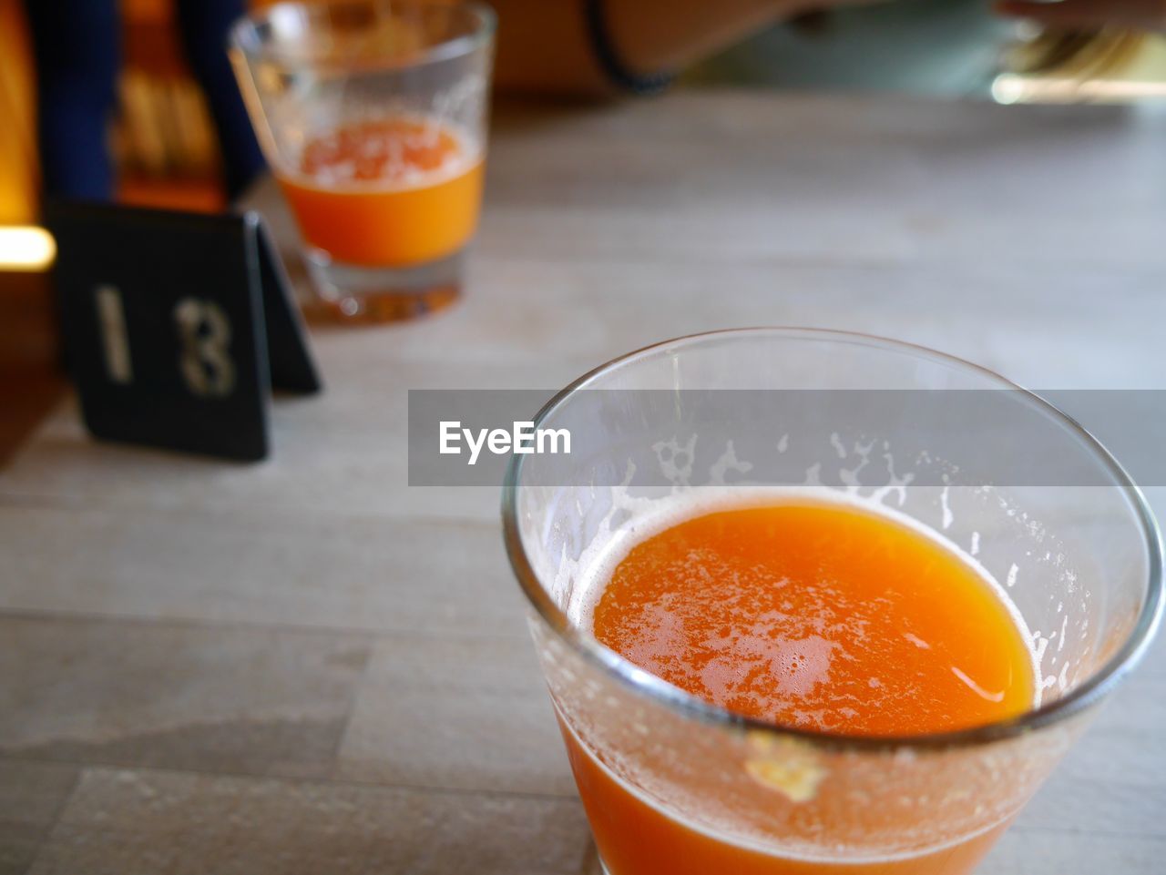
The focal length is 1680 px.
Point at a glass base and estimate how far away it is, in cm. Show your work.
Position in the image: (380, 289)
Edges: (316, 290), (461, 287)
Size in the image = sqrt((461 - 316)^2 + (290 - 287)^2) = 145 px
Physical size: about 4.8 cm
Distance = focal length * physical size / size in the image = 1680 * 4.8 / 145 = 55.6 cm
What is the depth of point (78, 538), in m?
0.463
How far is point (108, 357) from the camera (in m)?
0.494
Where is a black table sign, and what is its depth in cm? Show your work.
Position in the image: (178, 325)
Edges: (58, 204), (269, 444)
Size in the image = sqrt((269 - 58)^2 + (444 - 204)^2) = 320 px
Physical size: about 9.3 cm
Distance = focal length * physical size / size in the image = 1680 * 9.3 / 320 = 48.8 cm
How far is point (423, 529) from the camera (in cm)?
46.6
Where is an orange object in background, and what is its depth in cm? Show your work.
Position in the image: (386, 192)
Edges: (286, 195), (479, 188)
Size in the image = sqrt((479 - 286)^2 + (195 - 188)^2) = 193 px
Physical size: about 6.3 cm
Distance = focal length * physical size / size in the image = 1680 * 6.3 / 193 = 54.8 cm
